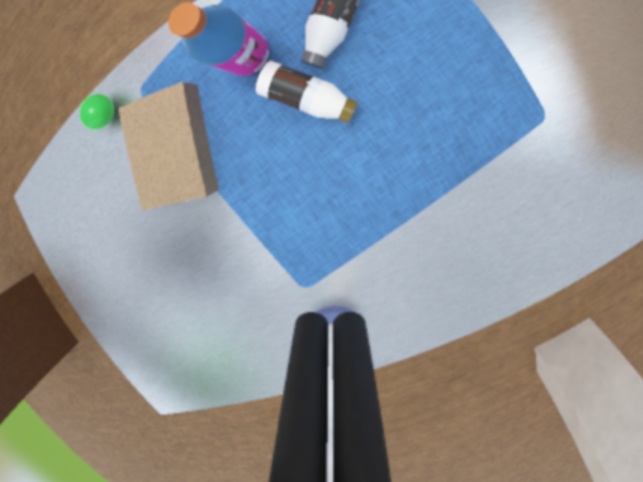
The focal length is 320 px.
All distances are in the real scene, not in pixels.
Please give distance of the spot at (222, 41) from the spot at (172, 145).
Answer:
About 0.17 m
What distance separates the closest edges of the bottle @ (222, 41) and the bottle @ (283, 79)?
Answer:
About 0.01 m
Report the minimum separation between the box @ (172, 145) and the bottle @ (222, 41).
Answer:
About 0.05 m
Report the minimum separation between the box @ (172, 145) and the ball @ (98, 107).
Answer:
About 0.03 m
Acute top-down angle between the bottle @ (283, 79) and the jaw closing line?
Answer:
About 24 degrees
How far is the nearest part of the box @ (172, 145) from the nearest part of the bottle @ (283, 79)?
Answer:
About 0.09 m
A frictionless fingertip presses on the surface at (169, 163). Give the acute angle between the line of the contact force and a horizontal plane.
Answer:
About 90 degrees
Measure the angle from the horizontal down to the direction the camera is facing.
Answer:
About 68 degrees
